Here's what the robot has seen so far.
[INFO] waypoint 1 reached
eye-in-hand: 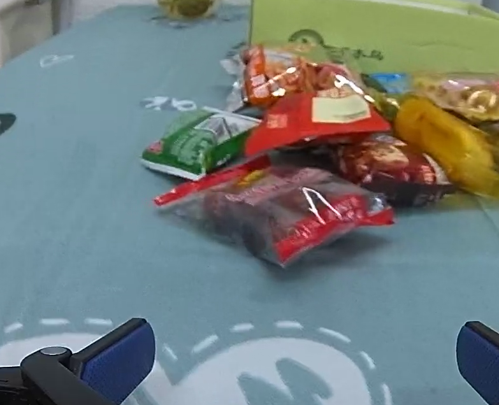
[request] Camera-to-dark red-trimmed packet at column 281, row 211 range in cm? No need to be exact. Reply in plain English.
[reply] It's roughly 21 centimetres from the lens.
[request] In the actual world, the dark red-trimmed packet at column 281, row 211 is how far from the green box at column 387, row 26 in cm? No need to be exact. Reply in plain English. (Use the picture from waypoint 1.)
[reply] It comes to 29 centimetres.
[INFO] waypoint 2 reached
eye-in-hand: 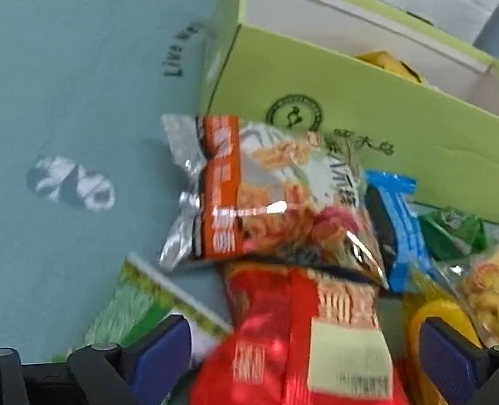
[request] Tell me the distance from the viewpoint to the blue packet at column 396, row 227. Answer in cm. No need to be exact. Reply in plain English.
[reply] Roughly 27 centimetres from the viewpoint.
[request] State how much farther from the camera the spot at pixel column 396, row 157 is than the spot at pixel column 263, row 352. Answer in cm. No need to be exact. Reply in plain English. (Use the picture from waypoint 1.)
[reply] Around 8 centimetres deeper.
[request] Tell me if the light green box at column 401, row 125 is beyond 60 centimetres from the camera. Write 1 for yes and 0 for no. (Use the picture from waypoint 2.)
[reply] 0
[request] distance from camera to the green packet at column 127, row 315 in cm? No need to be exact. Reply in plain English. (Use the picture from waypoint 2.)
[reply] 18 centimetres, roughly.
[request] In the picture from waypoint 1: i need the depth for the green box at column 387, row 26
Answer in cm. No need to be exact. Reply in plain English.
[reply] Roughly 41 centimetres.
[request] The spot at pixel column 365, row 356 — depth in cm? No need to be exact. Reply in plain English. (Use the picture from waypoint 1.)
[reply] The spot at pixel column 365, row 356 sits about 18 centimetres away.
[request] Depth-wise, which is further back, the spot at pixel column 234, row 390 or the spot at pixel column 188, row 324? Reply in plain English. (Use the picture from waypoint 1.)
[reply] The spot at pixel column 188, row 324 is further.
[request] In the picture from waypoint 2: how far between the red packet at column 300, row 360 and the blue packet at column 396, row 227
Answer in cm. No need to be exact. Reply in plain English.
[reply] Around 13 centimetres, point to point.
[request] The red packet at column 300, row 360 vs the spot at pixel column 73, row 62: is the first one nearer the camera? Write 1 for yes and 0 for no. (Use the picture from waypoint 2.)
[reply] 1
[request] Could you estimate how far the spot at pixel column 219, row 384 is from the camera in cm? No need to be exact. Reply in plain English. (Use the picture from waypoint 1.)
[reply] 17 centimetres.
